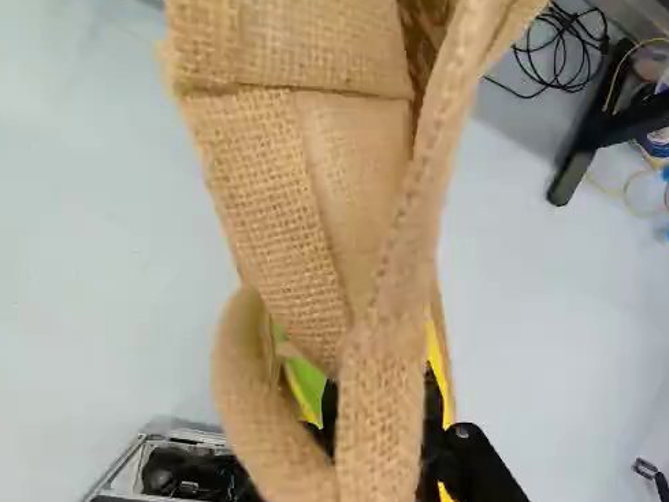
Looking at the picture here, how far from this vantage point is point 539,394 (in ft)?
3.255

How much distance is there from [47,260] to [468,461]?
1.090m

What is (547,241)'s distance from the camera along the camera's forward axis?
3.268 ft

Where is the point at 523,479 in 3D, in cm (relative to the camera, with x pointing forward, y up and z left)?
(98.4, -81.0, -66.5)

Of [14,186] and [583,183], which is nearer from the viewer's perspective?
[14,186]

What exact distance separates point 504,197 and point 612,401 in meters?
0.873

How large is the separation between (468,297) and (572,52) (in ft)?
2.735

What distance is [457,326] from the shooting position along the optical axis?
3.193 feet

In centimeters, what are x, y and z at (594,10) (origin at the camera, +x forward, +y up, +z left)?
(100.7, 76.2, -81.7)

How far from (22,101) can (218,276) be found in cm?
59.2

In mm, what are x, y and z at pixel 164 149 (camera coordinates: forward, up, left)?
(918, 245, 416)

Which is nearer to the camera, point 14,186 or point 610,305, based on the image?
point 14,186

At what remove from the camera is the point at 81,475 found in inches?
35.00

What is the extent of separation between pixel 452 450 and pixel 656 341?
150.4 cm

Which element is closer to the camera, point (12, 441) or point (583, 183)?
point (12, 441)

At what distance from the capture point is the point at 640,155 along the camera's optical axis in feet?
3.375

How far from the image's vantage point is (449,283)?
38.22 inches

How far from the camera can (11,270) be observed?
0.889 meters

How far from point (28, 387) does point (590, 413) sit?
5.667 feet

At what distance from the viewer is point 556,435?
0.996m

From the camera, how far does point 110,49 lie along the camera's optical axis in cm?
91.1
